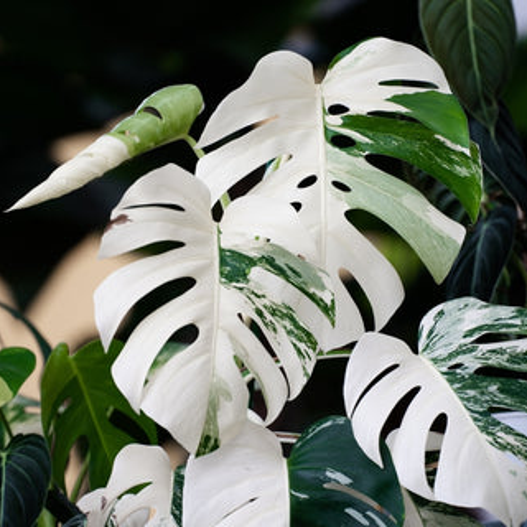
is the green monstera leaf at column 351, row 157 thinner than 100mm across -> No.
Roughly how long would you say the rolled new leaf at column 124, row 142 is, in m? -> About 0.194m.
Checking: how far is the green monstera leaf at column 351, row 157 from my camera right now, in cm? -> About 135.6cm.
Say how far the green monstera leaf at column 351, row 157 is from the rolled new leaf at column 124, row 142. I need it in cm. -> About 21.6cm.
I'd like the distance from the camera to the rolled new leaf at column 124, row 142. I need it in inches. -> About 50.2in.
